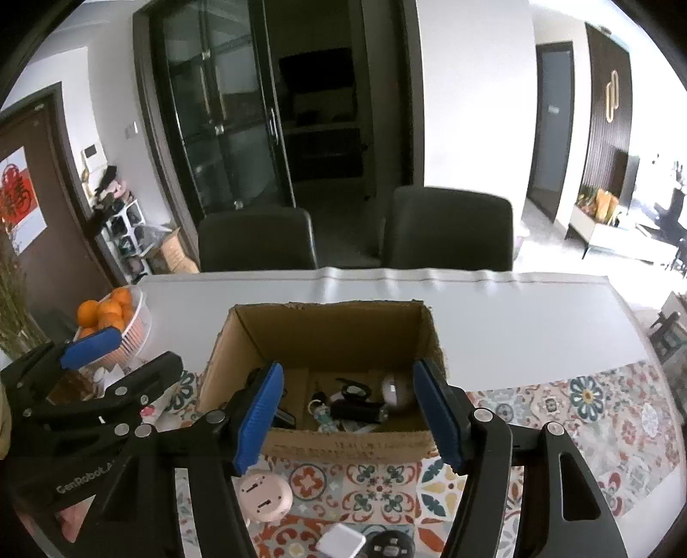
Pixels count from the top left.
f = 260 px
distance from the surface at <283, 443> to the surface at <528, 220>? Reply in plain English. They're about 2.96 m apart.
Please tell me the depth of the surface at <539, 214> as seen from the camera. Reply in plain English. About 2.34 m from the camera.
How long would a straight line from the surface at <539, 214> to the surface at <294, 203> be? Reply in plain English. approx 2.69 m
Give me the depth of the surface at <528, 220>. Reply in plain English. 2.23 m or so.
